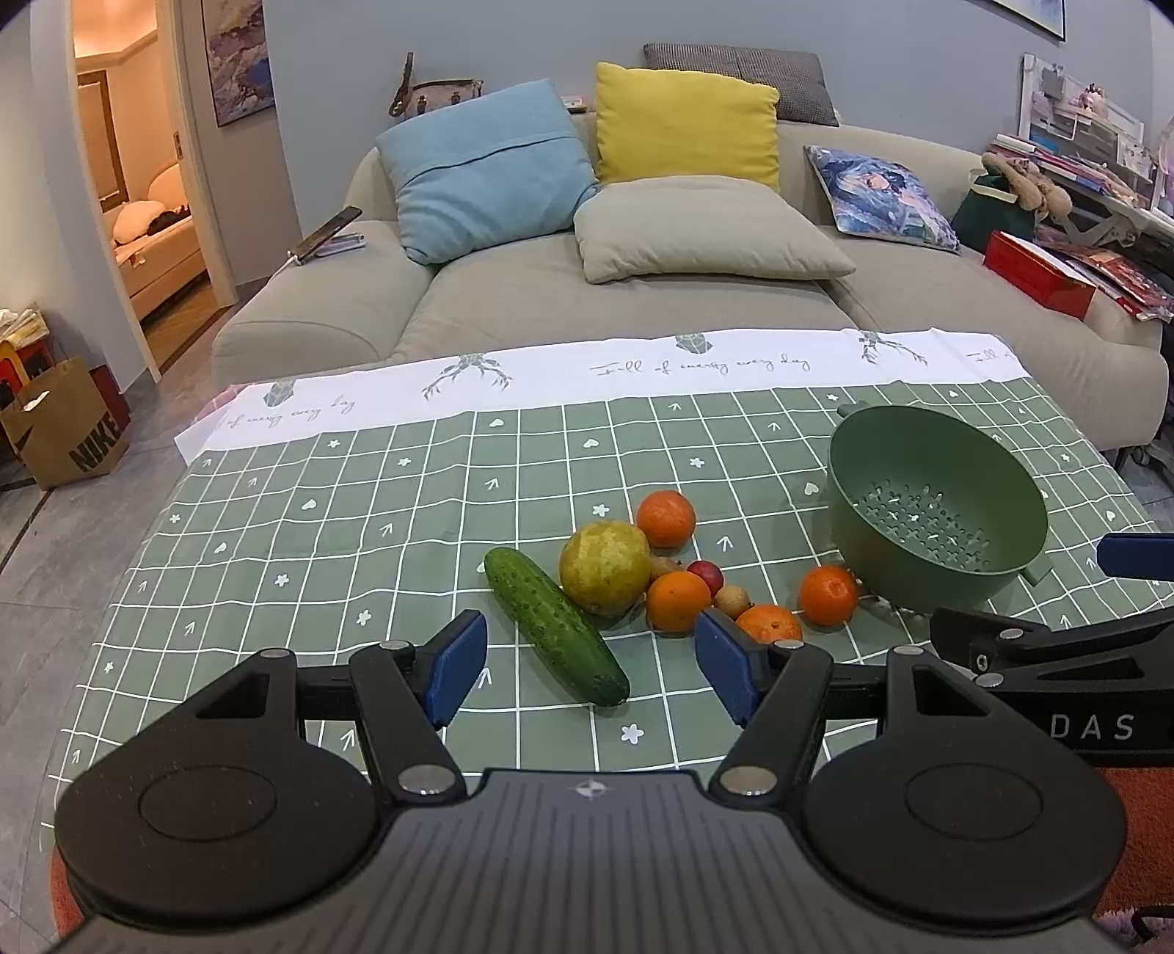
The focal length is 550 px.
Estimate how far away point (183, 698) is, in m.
0.329
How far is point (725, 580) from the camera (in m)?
0.405
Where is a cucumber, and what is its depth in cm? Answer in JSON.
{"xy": [572, 647], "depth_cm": 33.1}
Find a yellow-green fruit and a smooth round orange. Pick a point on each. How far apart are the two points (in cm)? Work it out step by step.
Yellow-green fruit: at (605, 564), depth ≈ 35.4 cm
Smooth round orange: at (674, 601), depth ≈ 35.3 cm
Gap in the image plane ≈ 5.2 cm
Depth gap = 35.4 - 35.3 = 0.1 cm
Total distance = sqrt(gap in the image plane^2 + depth gap^2) = sqrt(5.2^2 + 0.1^2) = 5.2 cm
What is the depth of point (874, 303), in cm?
80.1
